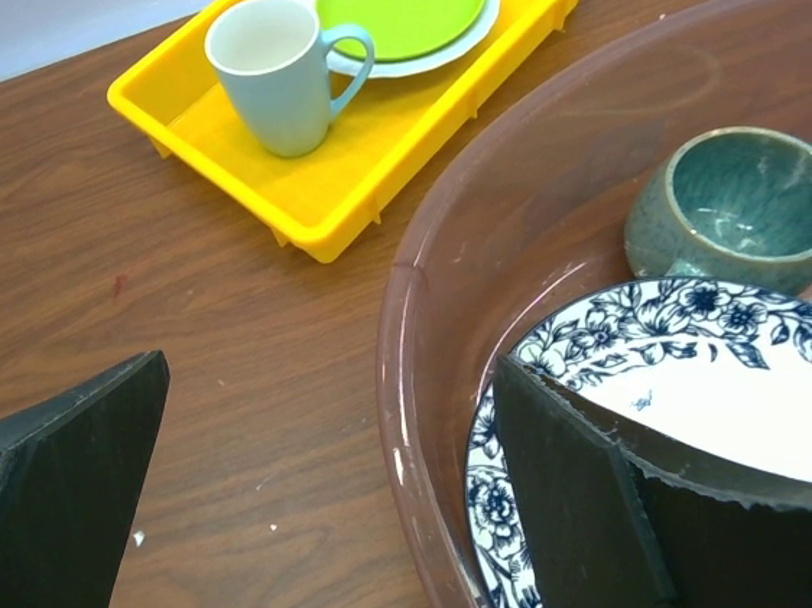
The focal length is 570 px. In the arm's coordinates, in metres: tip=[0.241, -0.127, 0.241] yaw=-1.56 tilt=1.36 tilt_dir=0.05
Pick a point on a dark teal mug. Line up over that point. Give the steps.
Dark teal mug: at (723, 213)
Going straight down, the gripper lands at: (398, 494)
Gap right in the picture ≈ 0.229 m
Gap up in the picture ≈ 0.169 m
Picture right, in the arm's axes = (cos(yaw), sin(yaw)) = (cos(-1.56), sin(-1.56)) = (0.011, -1.000)
Picture up, in the arm's axes = (-sin(yaw), cos(yaw)) = (1.000, 0.011)
Move = gap right × picture right + gap up × picture up = 0.229 × (0.011, -1.000) + 0.169 × (1.000, 0.011) = (0.172, -0.227) m
Goal = tip + move = (0.241, -0.127) + (0.172, -0.227) = (0.413, -0.354) m
Length of the move = √(0.172² + (-0.227)²) = 0.285 m
Already lined up (within 0.02 m)? 0.285 ≥ 0.02, so no
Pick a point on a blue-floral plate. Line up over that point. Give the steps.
Blue-floral plate: at (704, 360)
Going straight down, the gripper lands at: (398, 494)
Gap right in the picture ≈ 0.165 m
Gap up in the picture ≈ 0.049 m
Picture right, in the arm's axes = (cos(yaw), sin(yaw)) = (cos(-1.56), sin(-1.56)) = (0.011, -1.000)
Picture up, in the arm's axes = (-sin(yaw), cos(yaw)) = (1.000, 0.011)
Move = gap right × picture right + gap up × picture up = 0.165 × (0.011, -1.000) + 0.049 × (1.000, 0.011) = (0.051, -0.164) m
Goal = tip + move = (0.241, -0.127) + (0.051, -0.164) = (0.292, -0.291) m
Length of the move = √(0.051² + (-0.164)²) = 0.172 m
Already lined up (within 0.02 m)? 0.172 ≥ 0.02, so no
